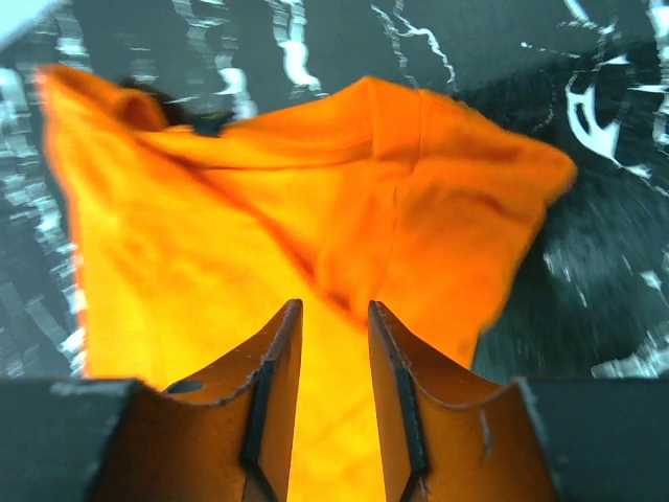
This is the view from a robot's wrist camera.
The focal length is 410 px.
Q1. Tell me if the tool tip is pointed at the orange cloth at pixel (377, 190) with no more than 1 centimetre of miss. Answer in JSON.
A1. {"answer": false}

